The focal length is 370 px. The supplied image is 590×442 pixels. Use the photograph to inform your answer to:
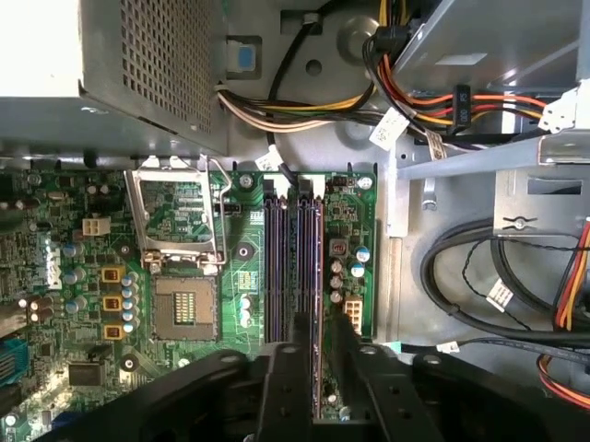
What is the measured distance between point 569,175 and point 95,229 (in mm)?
258

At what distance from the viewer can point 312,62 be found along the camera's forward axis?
224 mm

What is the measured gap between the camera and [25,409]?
9.41 inches

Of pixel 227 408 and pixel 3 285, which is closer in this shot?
pixel 227 408

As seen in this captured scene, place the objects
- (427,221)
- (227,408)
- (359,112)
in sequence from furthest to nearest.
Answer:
1. (427,221)
2. (359,112)
3. (227,408)

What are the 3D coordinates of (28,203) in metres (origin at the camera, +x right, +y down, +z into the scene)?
(-0.162, -0.013, 0.219)

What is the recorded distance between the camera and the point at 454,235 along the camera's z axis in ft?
0.751

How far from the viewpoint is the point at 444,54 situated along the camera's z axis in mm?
153

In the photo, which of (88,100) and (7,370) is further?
(7,370)

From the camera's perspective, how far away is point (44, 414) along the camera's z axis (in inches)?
9.40

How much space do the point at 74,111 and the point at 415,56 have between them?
132 mm

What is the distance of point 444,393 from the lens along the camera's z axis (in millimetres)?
97

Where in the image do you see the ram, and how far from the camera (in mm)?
[319, 276], 206 mm

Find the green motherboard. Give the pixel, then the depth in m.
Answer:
(83, 304), 0.229 m

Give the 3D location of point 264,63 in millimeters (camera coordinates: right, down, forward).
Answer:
(-20, -100, 224)

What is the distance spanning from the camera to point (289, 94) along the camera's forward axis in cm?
22.5

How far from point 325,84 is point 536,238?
14.6 centimetres

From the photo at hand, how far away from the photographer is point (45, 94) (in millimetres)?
79

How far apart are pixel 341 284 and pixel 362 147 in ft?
0.282

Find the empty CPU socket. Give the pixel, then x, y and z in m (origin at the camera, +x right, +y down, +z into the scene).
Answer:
[185, 308], at (-0.069, 0.053, 0.229)
